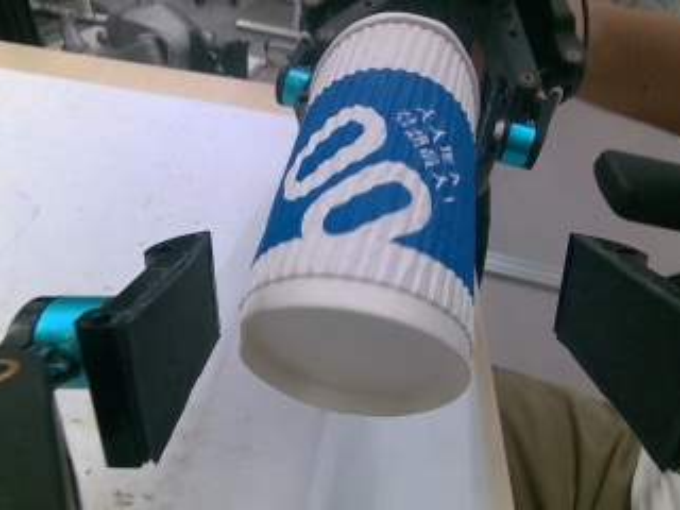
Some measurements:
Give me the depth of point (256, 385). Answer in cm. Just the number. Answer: 24
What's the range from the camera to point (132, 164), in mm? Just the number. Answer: 379
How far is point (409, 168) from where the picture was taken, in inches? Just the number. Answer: 4
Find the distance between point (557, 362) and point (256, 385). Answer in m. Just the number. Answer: 1.03
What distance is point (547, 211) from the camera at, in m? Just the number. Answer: 1.57
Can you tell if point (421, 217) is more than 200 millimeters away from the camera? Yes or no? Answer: No
